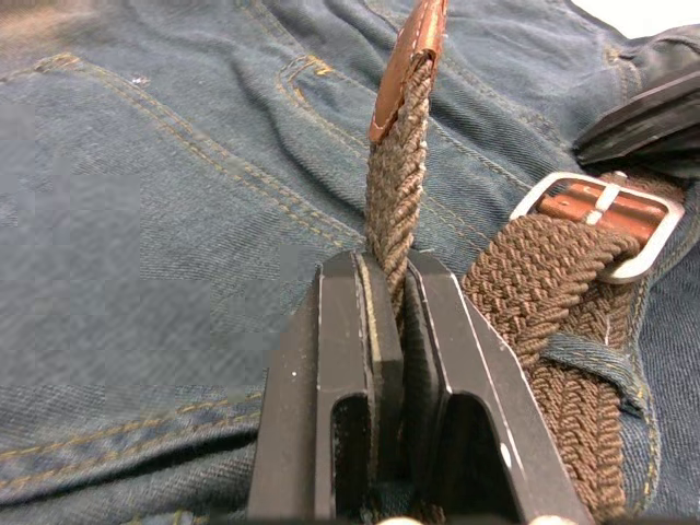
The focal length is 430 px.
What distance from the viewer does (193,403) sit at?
107 mm

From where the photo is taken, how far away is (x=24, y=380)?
0.107 meters

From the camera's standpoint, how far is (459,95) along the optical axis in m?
0.208

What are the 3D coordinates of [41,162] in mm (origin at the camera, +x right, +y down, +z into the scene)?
(-110, -34, 158)

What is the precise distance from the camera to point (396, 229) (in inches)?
3.07

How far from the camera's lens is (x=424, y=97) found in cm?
8.2

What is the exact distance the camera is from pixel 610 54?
278 millimetres

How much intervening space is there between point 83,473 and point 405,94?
0.106 meters

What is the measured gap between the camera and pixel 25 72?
7.46 inches

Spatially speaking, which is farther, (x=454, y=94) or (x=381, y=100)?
(x=454, y=94)

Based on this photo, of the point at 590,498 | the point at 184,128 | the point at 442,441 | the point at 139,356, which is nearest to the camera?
the point at 442,441

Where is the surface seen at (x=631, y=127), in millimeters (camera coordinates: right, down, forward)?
(116, -52, 173)

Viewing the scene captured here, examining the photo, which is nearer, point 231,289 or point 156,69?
point 231,289

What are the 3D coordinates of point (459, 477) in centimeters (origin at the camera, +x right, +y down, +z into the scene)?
(1.6, 3.1, 6.0)

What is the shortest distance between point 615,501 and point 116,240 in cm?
15.1

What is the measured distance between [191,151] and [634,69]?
0.820 feet

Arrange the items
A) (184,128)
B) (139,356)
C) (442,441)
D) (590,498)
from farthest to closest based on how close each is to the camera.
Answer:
1. (184,128)
2. (139,356)
3. (590,498)
4. (442,441)

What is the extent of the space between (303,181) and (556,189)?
0.315ft

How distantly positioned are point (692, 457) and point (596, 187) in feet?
0.290

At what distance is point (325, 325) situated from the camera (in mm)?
65

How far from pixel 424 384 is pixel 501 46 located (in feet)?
0.868

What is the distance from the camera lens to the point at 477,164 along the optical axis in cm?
18.1
